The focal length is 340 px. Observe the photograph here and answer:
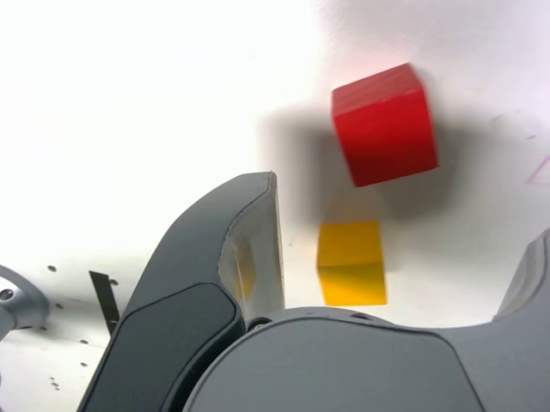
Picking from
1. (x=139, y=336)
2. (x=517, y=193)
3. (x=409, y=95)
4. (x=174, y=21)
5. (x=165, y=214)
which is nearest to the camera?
(x=139, y=336)

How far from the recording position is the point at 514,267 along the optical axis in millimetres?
230

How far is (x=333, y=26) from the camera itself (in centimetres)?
16.3

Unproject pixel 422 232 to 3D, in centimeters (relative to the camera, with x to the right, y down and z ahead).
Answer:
(10.1, 1.7, 22.6)

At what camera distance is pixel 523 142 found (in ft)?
0.589

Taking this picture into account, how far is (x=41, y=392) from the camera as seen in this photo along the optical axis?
0.545 m

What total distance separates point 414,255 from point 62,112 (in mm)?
260

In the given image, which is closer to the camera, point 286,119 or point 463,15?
point 463,15

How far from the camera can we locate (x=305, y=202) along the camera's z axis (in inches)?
8.98

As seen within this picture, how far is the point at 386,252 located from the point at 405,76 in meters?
0.130

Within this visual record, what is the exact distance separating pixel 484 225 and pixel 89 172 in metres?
0.275

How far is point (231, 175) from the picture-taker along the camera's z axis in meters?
0.225

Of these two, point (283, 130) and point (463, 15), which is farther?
point (283, 130)

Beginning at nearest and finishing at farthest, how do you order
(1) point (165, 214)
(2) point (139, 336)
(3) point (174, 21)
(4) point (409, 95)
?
(2) point (139, 336) → (4) point (409, 95) → (3) point (174, 21) → (1) point (165, 214)

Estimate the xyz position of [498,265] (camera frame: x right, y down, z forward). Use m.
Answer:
(0.158, 0.041, 0.232)

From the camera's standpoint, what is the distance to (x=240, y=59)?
180 mm

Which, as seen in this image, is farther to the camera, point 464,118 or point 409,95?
point 464,118

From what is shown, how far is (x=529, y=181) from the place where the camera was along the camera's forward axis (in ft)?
0.629

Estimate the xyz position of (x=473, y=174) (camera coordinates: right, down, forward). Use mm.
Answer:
(118, -19, 195)

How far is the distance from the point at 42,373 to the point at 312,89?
57.3cm

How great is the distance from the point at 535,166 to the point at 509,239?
0.054 meters

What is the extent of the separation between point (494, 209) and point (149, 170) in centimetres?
22.7

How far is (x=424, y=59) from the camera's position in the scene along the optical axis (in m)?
0.164
